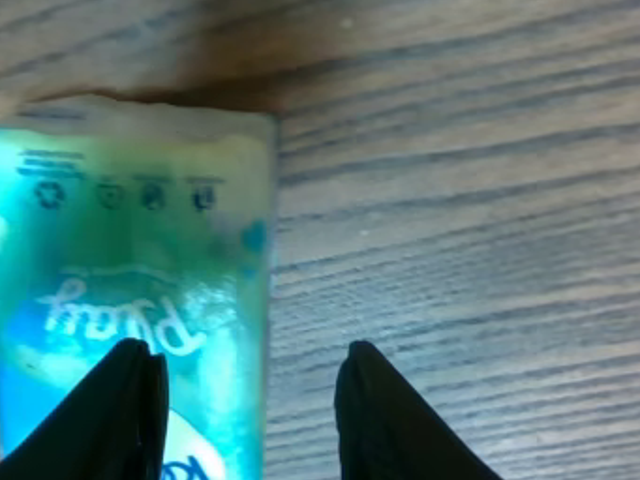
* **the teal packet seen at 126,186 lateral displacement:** left 1.7 centimeters
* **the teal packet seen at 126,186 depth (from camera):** 9.5 centimeters
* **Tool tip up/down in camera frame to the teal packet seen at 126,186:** up
